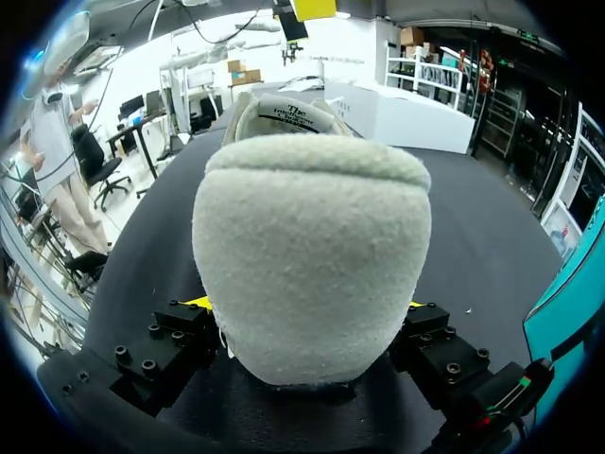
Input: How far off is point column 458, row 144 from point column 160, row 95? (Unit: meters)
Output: I get 2.363 meters.
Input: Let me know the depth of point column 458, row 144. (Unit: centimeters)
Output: Its depth is about 34.3 centimeters.
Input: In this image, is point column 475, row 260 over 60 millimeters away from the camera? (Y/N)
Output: Y.
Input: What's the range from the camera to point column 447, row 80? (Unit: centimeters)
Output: About 196.2 centimeters.
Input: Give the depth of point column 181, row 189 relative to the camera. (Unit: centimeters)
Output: Looks like 23.9 centimeters.
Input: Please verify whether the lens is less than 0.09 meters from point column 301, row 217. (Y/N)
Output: Y.
